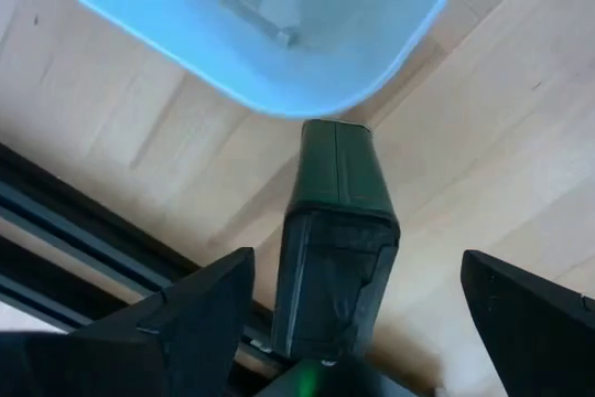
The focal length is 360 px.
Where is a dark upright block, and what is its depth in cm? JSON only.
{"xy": [337, 200], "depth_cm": 9.5}
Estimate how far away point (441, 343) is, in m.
0.23
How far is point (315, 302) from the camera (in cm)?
10.4
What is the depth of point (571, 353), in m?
0.07
